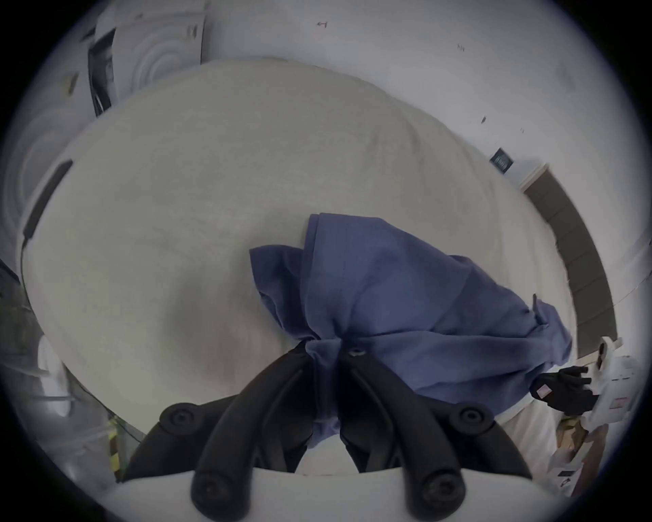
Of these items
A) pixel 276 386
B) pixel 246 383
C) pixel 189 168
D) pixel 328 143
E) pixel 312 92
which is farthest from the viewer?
pixel 312 92

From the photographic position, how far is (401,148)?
0.270 meters

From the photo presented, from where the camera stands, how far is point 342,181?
18.6 centimetres

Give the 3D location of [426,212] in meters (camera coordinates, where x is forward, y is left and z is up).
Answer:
(0.205, -0.119, 0.058)

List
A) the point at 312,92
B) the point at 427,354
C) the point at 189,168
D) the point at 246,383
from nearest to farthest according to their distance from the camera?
the point at 246,383
the point at 427,354
the point at 189,168
the point at 312,92

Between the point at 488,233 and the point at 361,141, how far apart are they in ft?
0.839

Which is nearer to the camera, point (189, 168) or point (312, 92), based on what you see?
point (189, 168)

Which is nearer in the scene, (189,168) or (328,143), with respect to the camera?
(189,168)

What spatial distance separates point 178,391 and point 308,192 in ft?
0.611

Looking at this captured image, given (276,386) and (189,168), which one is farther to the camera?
(189,168)

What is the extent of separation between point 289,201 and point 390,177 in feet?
0.442

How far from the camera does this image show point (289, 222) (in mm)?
149

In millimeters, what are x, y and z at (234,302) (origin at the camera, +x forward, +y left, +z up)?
(114, 59, -26)

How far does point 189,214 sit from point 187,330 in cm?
8.9

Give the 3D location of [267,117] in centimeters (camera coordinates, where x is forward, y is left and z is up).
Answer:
(21.6, 8.2, 20.4)

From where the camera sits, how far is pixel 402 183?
21.8cm

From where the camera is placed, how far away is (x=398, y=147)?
0.268 m

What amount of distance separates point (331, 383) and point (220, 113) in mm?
340

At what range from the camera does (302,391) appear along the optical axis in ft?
0.237

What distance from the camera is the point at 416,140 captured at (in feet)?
1.050

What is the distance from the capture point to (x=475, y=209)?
26.6cm

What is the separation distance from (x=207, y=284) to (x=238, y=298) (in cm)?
2.3

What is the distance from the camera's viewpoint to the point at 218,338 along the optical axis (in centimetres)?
10.2
